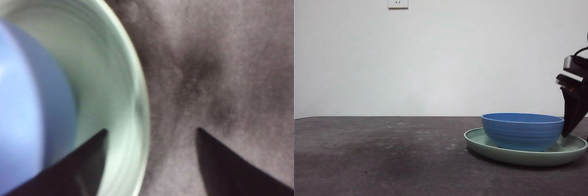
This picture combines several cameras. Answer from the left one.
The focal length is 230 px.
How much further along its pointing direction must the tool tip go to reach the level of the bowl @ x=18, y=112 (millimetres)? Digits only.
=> 50
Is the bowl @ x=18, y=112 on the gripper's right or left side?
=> left
